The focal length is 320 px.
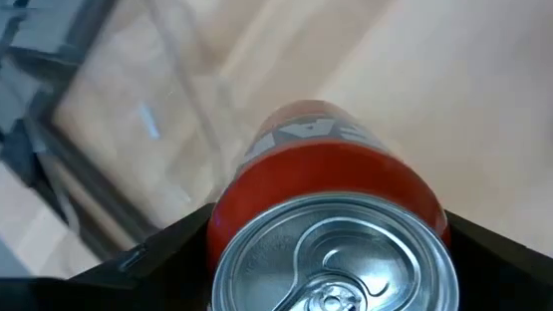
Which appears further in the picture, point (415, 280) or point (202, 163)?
point (202, 163)

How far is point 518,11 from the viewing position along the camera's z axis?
0.26 meters

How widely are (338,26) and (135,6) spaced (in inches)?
8.99

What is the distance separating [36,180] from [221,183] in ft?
0.81

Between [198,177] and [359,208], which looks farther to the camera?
[198,177]

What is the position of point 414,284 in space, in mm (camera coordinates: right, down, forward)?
(33, 31, 76)

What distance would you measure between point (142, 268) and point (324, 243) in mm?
41

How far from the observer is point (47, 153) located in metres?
0.39

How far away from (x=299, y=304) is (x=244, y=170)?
1.49 inches

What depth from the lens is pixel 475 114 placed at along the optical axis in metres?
0.28

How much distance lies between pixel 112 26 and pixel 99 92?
0.254ft

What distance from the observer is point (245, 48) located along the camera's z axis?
331 millimetres

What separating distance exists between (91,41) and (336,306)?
41.8 centimetres

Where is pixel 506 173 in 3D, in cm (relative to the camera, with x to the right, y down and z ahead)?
(19.7, 1.6, 27.2)

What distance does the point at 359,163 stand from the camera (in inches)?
3.15

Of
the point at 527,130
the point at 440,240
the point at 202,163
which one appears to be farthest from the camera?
the point at 202,163

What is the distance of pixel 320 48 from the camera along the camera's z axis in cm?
31.0

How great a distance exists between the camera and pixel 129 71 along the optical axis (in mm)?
372

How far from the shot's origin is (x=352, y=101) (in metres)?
0.30

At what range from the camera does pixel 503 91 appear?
0.881 ft

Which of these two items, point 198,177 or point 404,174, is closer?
point 404,174

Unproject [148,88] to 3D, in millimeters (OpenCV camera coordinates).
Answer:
(-144, -76, 366)

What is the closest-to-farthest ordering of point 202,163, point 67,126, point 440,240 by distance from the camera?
1. point 440,240
2. point 202,163
3. point 67,126
